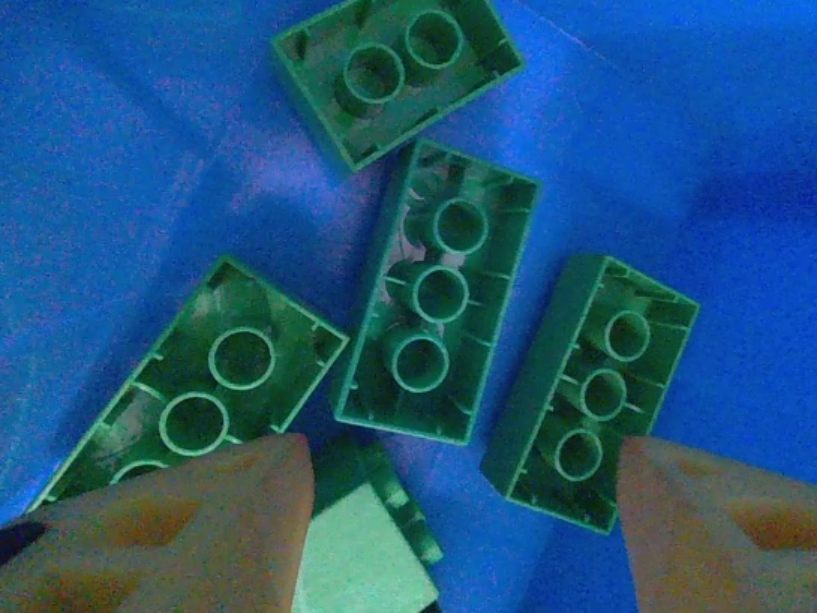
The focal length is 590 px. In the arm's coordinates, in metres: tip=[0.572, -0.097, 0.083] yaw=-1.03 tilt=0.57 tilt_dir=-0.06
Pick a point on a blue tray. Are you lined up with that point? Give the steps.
Blue tray: at (816, 74)
Spot straight below the gripper: (401, 401)
Error right in the image ≈ 0.089 m
Error up in the image ≈ 0.074 m
Image right, in the arm's axes = (cos(yaw), sin(yaw)) = (cos(-1.03), sin(-1.03)) = (0.515, -0.857)
Image up, in the arm's axes = (-sin(yaw), cos(yaw)) = (0.857, 0.515)
Move = error right * image right + error up * image up = 0.089 * (0.515, -0.857) + 0.074 * (0.857, 0.515) = (0.109, -0.038) m
Goal = tip + move = (0.572, -0.097) + (0.109, -0.038) = (0.681, -0.135) m
Length of the move = sqrt(0.109^2 + (-0.038)^2) = 0.115 m
Lined up (within 0.02 m)? 0.115 >= 0.02, so no
